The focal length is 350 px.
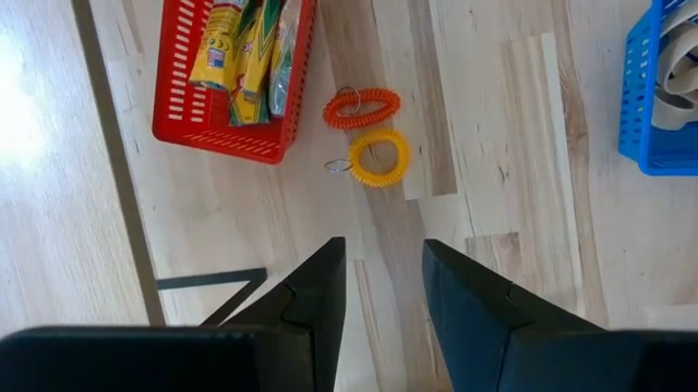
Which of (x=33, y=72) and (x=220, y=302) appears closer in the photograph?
(x=33, y=72)

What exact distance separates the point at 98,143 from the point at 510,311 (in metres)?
0.214

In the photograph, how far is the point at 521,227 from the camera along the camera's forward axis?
29.3cm

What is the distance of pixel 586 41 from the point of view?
0.867 feet

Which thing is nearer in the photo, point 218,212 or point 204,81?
point 204,81

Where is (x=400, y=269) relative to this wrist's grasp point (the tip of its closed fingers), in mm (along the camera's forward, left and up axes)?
(209, -34, -45)

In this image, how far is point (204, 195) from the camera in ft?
1.135

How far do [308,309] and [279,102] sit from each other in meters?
0.241

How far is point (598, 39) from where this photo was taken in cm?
26.3

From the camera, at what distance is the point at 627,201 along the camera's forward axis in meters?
0.275

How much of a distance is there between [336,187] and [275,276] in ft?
0.353

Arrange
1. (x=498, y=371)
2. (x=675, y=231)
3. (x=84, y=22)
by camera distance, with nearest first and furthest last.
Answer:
(x=498, y=371)
(x=84, y=22)
(x=675, y=231)

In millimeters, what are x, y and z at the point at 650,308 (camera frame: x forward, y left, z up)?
(282, -242, -89)

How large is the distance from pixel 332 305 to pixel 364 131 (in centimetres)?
24.5

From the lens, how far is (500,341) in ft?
0.203

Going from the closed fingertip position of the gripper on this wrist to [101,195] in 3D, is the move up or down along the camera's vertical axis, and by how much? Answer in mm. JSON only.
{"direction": "up", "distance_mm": 21}

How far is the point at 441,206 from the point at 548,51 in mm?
146

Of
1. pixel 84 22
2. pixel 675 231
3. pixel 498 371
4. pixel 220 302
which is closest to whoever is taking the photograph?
pixel 498 371

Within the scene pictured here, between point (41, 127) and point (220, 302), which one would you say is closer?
point (41, 127)

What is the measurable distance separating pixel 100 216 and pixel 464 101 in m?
0.265

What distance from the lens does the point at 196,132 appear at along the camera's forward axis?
0.307 metres

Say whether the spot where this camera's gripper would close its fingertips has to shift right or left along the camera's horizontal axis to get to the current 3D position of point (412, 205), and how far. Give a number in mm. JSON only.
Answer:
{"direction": "right", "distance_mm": 43}

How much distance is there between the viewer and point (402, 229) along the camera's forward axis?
31.3cm

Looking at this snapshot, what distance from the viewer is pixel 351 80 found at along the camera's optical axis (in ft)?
0.992

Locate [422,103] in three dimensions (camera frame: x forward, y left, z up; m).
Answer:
(0.294, -0.059, 0.079)

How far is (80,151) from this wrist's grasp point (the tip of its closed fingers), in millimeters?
185

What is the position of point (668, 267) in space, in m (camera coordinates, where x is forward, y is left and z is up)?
(0.276, -0.250, -0.054)
